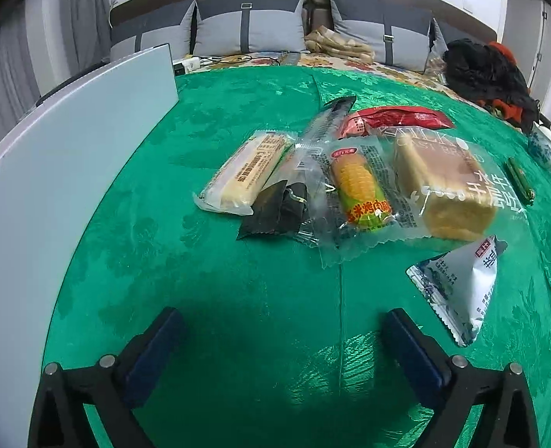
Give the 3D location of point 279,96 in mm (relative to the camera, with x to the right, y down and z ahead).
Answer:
(4, -179, 301)

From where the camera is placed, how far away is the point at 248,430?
7.6cm

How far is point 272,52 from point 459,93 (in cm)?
94.7

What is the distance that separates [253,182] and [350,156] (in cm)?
6.4

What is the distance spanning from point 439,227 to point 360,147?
7.6cm

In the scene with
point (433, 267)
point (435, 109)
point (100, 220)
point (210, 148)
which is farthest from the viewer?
point (435, 109)

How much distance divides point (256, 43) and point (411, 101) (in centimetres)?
92.9

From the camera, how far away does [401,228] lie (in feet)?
0.35

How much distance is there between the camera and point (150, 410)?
7.7 cm

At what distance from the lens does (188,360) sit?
97mm

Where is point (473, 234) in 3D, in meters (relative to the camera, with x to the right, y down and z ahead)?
(0.143, 0.004, 0.129)

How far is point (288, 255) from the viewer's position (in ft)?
0.45

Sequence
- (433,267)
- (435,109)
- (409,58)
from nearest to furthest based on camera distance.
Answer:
(433,267)
(435,109)
(409,58)

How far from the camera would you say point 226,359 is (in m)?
0.10

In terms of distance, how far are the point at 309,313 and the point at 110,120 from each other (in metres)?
0.24

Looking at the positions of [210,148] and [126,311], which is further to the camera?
[210,148]

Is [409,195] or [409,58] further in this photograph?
[409,58]

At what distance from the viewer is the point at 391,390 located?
0.274ft

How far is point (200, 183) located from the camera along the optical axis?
0.18 meters

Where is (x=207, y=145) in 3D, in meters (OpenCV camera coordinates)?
(-0.067, -0.078, 0.218)

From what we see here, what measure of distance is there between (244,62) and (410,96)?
0.70 metres

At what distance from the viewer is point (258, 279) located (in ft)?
0.41
